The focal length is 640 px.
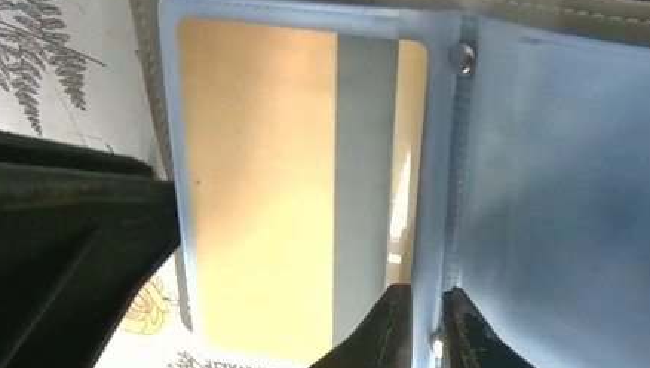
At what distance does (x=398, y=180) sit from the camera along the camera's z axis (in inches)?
5.46

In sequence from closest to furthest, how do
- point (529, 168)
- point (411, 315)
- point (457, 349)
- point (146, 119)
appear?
1. point (457, 349)
2. point (529, 168)
3. point (411, 315)
4. point (146, 119)

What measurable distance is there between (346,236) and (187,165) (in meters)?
0.039

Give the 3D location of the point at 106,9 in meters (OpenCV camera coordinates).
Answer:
(-0.053, -0.043, 0.173)

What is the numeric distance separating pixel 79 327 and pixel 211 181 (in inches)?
1.69

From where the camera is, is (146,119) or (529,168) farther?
(146,119)

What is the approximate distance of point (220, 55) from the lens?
141 mm

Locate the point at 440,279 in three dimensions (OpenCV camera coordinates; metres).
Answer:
(0.027, 0.023, 0.149)

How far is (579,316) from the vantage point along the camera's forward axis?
12.6cm

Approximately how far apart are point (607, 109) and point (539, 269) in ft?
0.123

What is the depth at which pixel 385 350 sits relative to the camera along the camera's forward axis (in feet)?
0.335

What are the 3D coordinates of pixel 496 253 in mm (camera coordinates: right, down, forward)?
(38, 15, 138)

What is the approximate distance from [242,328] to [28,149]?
63mm

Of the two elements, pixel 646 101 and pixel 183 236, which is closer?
pixel 646 101

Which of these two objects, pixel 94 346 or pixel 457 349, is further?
pixel 94 346

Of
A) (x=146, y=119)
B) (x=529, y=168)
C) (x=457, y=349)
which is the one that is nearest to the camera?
(x=457, y=349)

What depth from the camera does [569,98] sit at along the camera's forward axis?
117 millimetres

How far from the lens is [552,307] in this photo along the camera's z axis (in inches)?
5.14

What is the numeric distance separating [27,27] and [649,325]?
17.1 cm

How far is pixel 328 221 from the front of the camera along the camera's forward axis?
147 mm

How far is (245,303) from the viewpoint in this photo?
16.1 cm

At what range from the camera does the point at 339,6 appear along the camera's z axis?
131mm

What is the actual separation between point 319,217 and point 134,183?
0.138 ft
